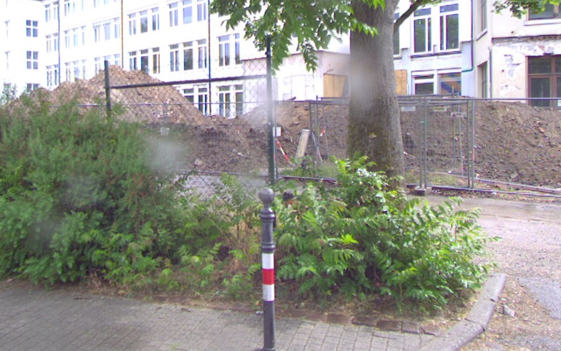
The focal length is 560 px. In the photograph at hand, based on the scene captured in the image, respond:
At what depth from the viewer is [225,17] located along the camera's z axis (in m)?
4.98

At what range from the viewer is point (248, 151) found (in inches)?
671

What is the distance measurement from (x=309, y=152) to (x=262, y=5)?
1.40m

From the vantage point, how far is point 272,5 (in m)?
4.48

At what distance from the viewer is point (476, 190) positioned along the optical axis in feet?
41.8

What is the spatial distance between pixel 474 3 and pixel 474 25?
125 centimetres

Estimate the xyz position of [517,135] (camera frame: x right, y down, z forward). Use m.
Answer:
(6.51, -1.14, 17.06)

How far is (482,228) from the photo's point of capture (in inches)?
349

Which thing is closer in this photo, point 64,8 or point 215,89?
point 215,89

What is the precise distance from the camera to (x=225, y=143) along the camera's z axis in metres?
17.2

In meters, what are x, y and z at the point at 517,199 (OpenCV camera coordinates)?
(4.58, 0.41, 12.15)

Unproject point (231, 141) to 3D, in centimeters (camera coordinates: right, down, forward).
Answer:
(-153, -101, 1728)

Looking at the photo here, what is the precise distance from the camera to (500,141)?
16.9 meters

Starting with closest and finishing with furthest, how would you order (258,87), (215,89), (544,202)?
(544,202) < (258,87) < (215,89)

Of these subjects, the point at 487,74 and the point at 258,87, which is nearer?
the point at 487,74

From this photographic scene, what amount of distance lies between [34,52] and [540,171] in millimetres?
67711

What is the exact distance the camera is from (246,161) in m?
16.5

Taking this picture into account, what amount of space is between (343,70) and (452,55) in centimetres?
723

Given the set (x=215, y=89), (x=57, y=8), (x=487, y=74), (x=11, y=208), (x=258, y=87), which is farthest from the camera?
(x=57, y=8)

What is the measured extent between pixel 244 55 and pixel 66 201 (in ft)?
122

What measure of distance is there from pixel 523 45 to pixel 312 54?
90.5 ft

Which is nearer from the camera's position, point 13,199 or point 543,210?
point 13,199

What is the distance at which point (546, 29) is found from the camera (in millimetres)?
28875
